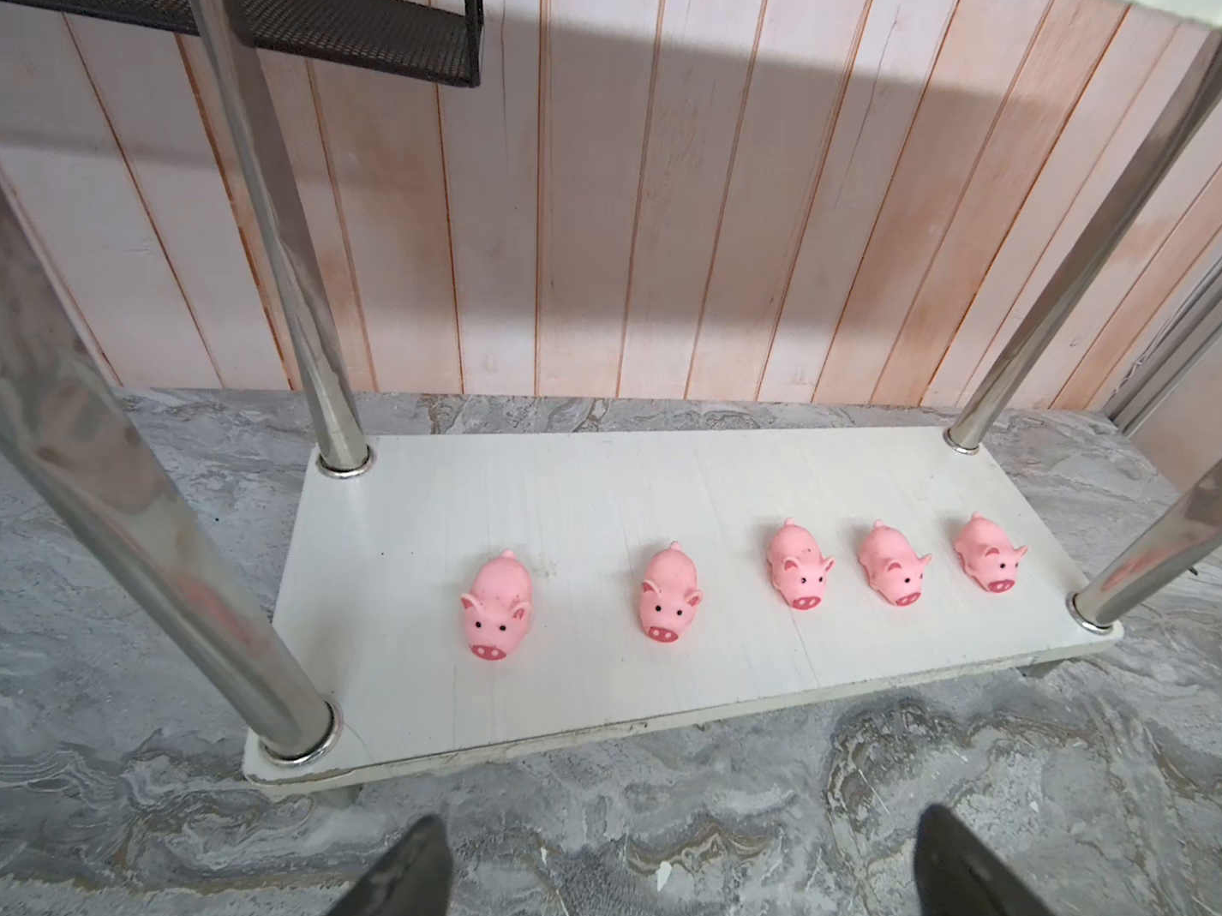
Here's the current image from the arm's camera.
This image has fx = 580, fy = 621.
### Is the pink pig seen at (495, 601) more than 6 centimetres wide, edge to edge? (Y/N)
N.

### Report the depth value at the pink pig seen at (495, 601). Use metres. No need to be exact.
0.28 metres.

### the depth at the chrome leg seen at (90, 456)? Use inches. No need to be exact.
5 inches.

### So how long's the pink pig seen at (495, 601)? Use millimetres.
45 millimetres.

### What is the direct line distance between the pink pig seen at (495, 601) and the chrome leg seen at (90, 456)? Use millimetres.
161 millimetres.

